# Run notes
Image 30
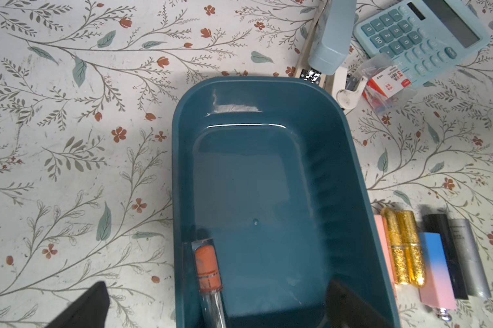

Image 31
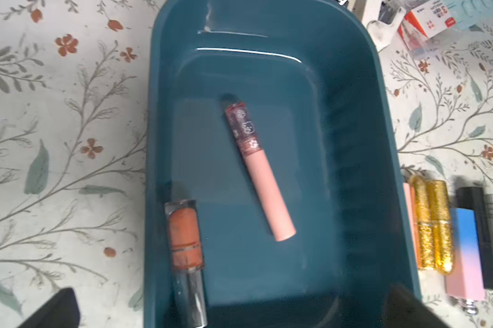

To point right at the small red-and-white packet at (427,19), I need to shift 201 mm to the right and 39 mm up.
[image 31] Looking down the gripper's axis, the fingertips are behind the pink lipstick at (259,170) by 131 mm.
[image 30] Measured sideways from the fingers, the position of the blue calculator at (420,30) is 301 mm to the right.
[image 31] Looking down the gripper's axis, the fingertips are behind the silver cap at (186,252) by 82 mm.
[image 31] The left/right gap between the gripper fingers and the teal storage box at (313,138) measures 74 mm to the right.
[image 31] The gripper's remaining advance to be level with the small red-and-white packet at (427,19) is 262 mm.
